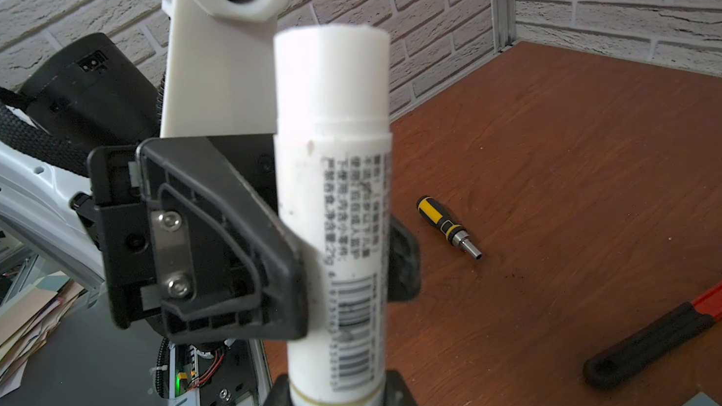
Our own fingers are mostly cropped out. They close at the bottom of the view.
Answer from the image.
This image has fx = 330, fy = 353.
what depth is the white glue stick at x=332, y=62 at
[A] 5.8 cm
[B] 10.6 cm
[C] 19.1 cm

[A]

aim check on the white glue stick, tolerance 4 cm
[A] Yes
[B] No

[B]

